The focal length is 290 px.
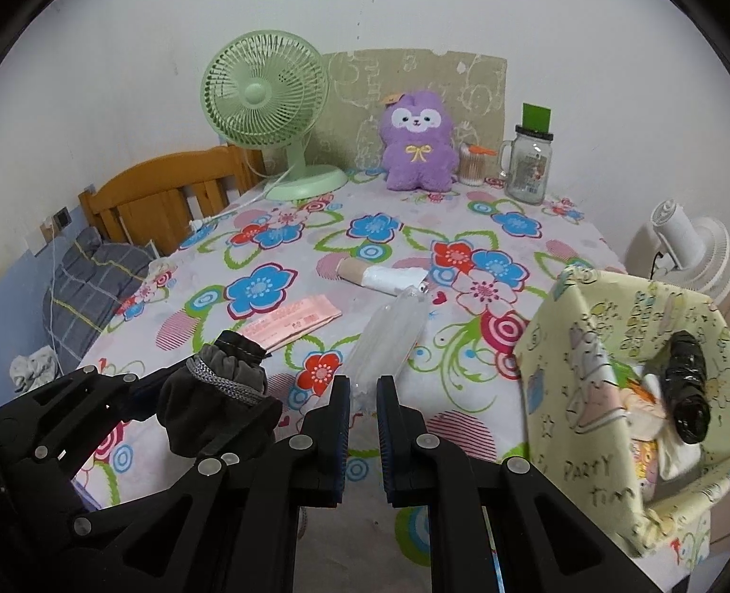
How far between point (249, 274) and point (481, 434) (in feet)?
0.994

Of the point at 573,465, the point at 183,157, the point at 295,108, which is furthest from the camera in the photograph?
the point at 183,157

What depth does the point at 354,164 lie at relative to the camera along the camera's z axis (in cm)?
63.4

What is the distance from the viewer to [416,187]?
0.515 m

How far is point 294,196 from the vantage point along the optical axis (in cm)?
51.1

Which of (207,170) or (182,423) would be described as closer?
(182,423)

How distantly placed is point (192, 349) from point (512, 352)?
0.298 meters

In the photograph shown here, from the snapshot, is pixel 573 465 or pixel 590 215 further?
pixel 590 215

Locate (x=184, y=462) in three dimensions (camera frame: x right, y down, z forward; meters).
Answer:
(-0.135, 0.123, 0.163)

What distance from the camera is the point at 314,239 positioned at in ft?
1.272

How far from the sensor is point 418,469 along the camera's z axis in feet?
0.230

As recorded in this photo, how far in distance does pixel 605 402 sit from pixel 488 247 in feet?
0.956

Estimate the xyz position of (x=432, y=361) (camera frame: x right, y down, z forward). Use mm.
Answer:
(54, 51, 225)

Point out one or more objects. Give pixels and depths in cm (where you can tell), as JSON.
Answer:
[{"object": "clear plastic sleeve", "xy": [388, 340]}, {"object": "yellow fabric bin", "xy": [597, 366], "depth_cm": 9.7}]

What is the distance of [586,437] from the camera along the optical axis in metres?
0.091

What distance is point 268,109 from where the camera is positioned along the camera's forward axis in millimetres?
369

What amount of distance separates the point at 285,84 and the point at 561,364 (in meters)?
0.474

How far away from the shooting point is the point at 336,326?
0.862ft
